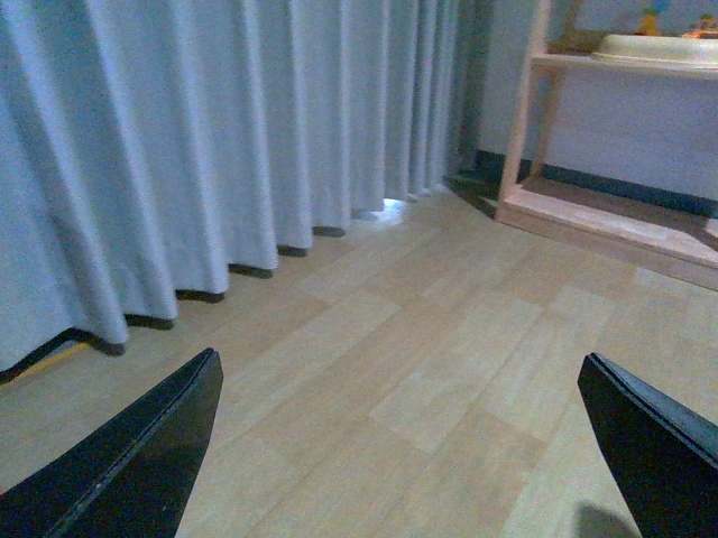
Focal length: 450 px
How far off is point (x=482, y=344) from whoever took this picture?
Close to 88.9 centimeters.
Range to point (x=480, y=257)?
It's roughly 119.3 centimeters from the lens.
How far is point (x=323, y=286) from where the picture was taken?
Approximately 105.1 centimeters.
